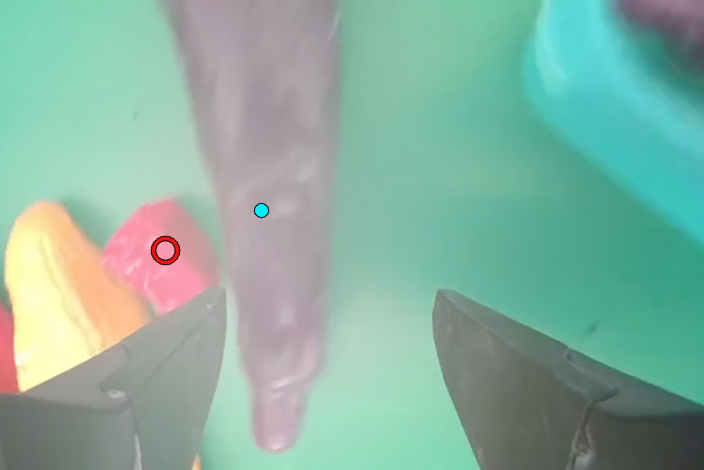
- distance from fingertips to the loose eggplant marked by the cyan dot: 2.9 centimeters
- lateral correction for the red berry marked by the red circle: left
